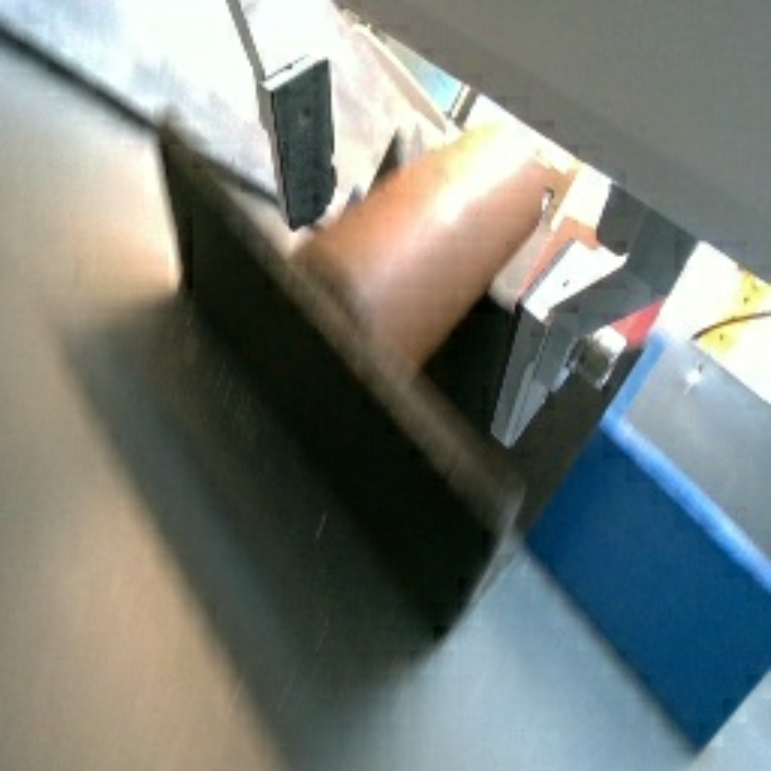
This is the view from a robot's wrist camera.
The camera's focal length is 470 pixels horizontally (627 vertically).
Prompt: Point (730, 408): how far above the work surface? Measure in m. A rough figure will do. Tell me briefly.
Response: Its height is 0.12 m.

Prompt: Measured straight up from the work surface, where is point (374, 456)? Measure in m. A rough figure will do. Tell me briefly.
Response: It's 0.02 m up.

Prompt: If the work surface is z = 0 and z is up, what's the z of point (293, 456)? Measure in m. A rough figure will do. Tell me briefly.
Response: It's 0.00 m up.

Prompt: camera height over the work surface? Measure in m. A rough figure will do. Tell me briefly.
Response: The camera is at 0.06 m.

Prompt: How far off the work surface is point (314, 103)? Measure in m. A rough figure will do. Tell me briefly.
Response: It's 0.06 m up.

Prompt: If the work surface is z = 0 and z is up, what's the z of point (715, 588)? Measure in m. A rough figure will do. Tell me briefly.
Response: It's 0.04 m up.

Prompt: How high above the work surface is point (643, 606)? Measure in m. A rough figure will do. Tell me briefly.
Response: Its height is 0.02 m.

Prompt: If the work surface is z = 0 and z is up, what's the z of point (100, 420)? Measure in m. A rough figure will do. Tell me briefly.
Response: Its height is 0.00 m.

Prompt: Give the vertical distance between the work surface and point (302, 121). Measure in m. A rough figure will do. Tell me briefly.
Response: It's 0.06 m up.

